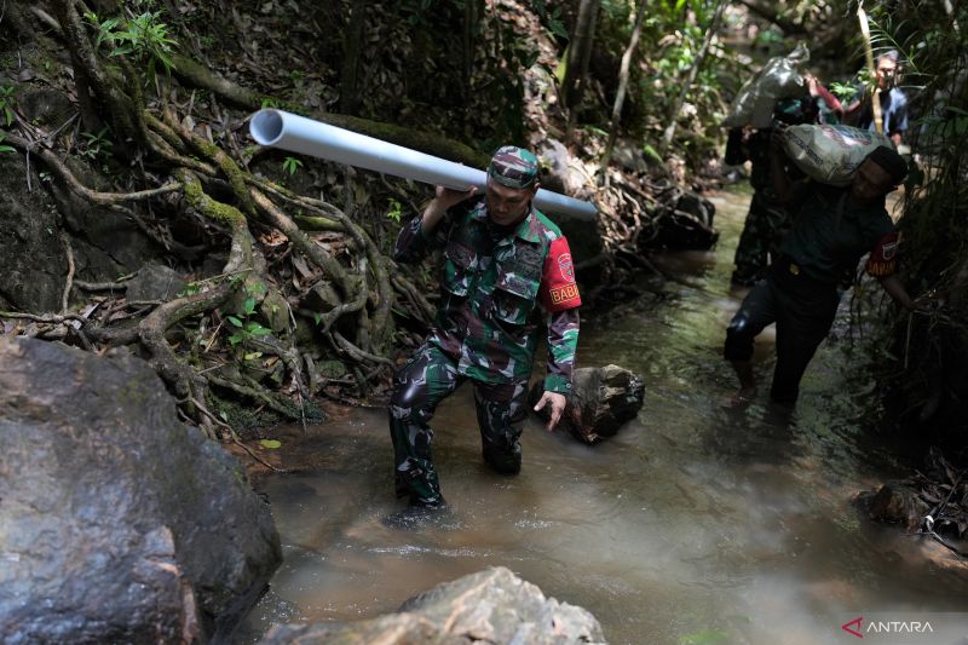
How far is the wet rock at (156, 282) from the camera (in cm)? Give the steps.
Endpoints: (128, 282), (187, 285)
Actual size ≈ 32.6 cm
Size in the image = sqrt((187 - 128)^2 + (285 - 282)^2) = 59 px
Focal length ≈ 810 px
Distance from the camera = focal length * actual size / size in the image = 810 * 32.6 / 59 = 447.6 cm
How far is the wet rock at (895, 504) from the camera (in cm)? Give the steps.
Endpoints: (871, 499), (928, 513)
Actual size ≈ 31.6 cm
Size in the image = sqrt((928 - 871)^2 + (513 - 499)^2) = 59 px
Distance from the camera = focal length * actual size / size in the image = 810 * 31.6 / 59 = 433.8 cm
